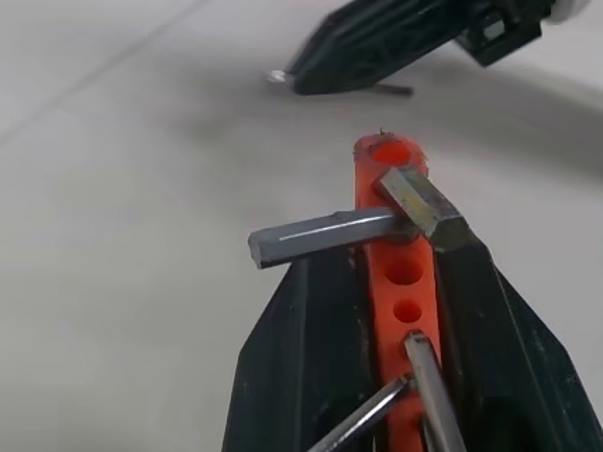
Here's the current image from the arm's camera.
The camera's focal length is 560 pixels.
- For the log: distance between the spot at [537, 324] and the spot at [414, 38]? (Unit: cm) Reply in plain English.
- A straight line from the spot at [537, 324] to the spot at [414, 38] would be 15.3 cm long.
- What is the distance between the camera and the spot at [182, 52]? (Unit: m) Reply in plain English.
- Seen from the camera, the spot at [182, 52] lies at a depth of 0.272 m.
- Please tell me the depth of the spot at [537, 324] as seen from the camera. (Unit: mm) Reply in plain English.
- In camera coordinates, the spot at [537, 324] has a depth of 67 mm.
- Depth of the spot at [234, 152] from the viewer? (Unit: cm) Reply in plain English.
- The spot at [234, 152] sits 22.1 cm from the camera.
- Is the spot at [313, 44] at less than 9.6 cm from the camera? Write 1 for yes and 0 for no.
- 0
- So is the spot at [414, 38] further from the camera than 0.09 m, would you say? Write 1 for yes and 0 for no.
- 1
